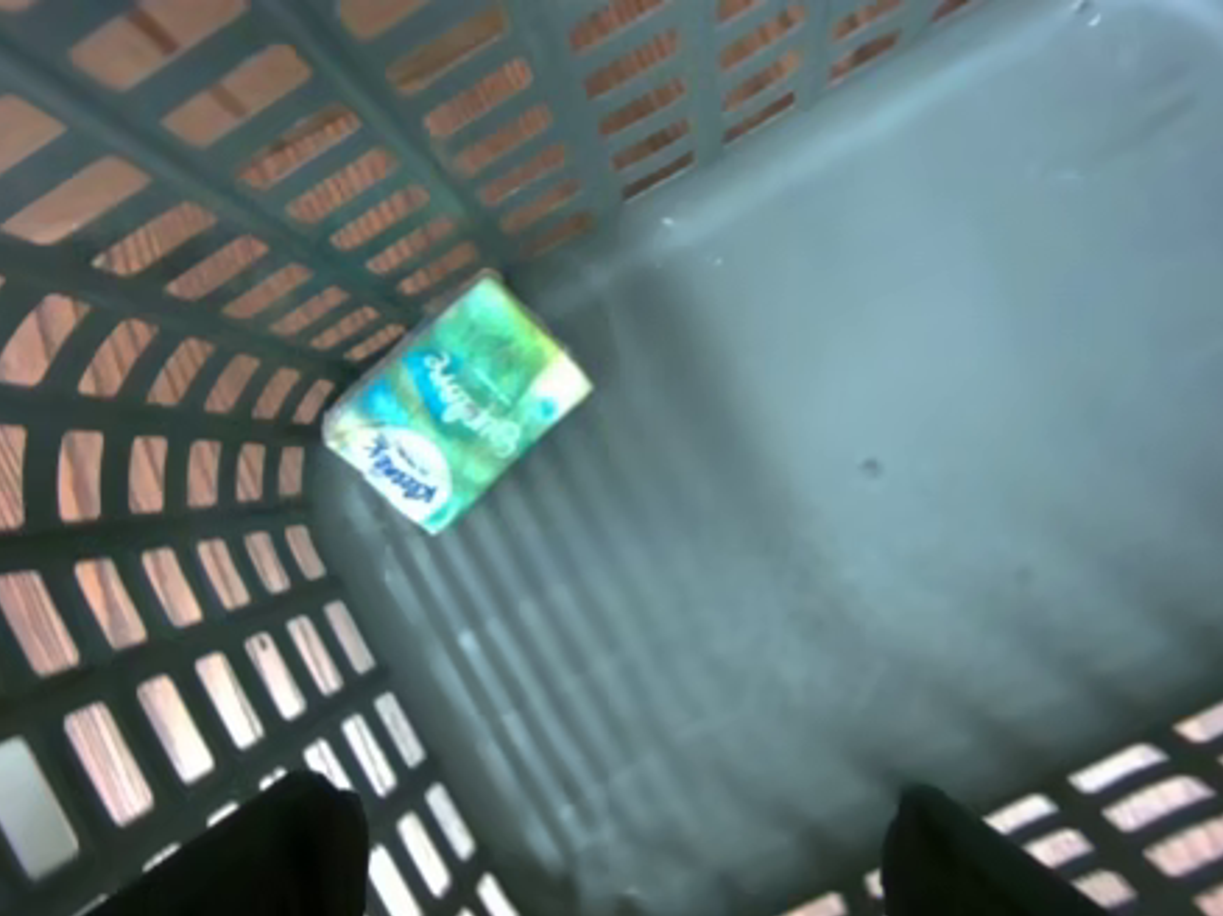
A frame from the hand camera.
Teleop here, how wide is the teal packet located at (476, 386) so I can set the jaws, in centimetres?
5.0 cm
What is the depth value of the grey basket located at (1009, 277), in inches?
11.9 in
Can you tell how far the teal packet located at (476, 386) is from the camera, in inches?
11.2 in
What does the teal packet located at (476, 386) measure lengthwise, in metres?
0.073 m
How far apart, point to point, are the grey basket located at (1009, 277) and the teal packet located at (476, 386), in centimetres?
18.0 cm
